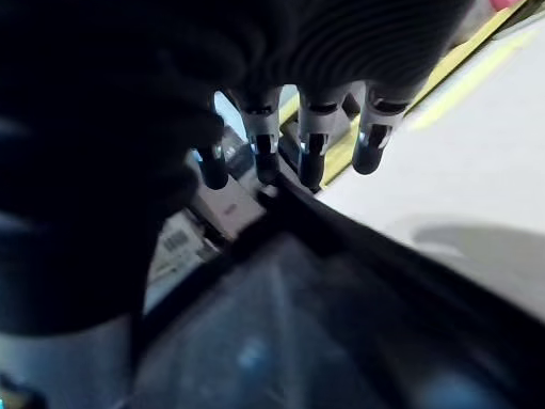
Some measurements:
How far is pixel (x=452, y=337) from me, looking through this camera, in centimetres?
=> 9 centimetres.
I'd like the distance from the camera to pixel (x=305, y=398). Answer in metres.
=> 0.12 metres.
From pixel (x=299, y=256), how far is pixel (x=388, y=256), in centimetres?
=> 5 centimetres.
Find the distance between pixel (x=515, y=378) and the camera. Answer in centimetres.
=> 8 centimetres.
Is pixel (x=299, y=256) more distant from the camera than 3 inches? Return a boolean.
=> True
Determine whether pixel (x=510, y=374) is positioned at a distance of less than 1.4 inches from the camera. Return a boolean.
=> False
